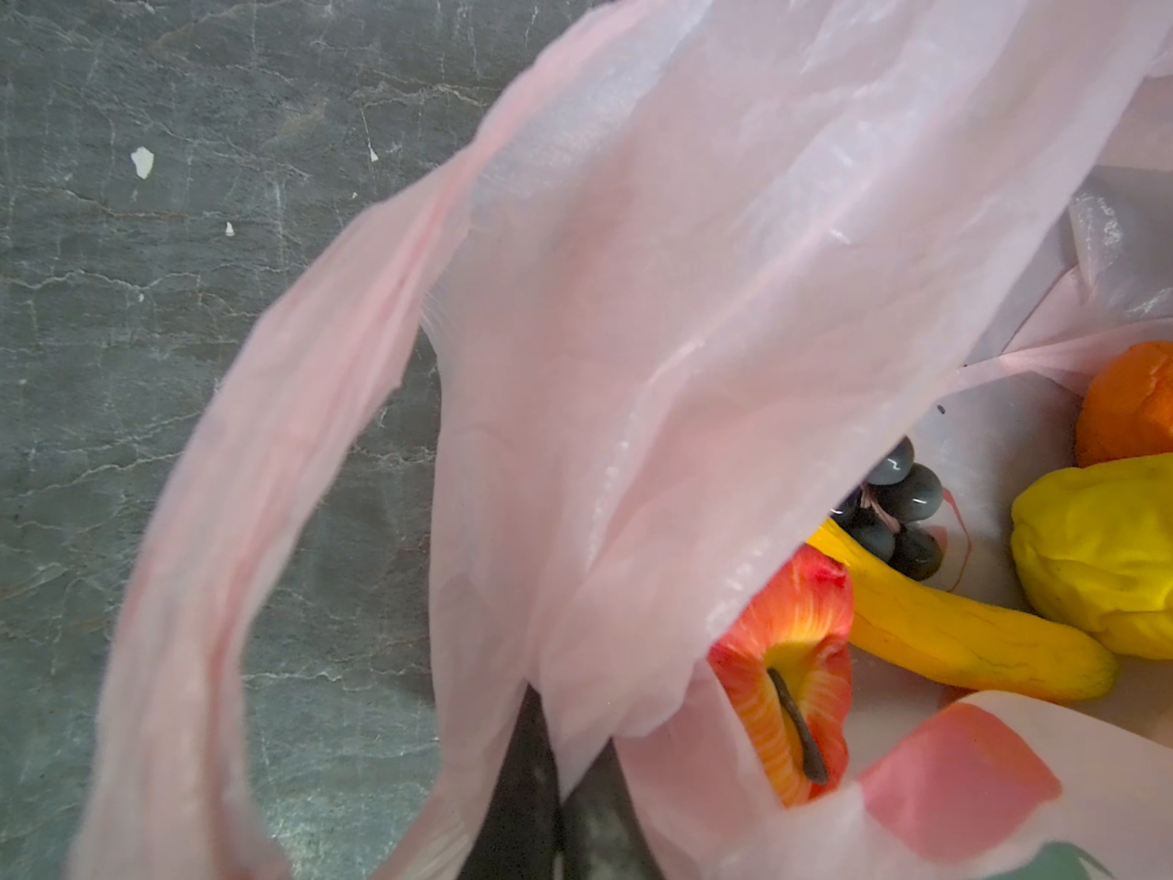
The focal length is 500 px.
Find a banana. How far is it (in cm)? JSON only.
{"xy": [976, 646], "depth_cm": 15.3}
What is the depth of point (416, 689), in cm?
14.7
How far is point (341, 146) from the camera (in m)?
0.18
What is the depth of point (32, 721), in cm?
12.8
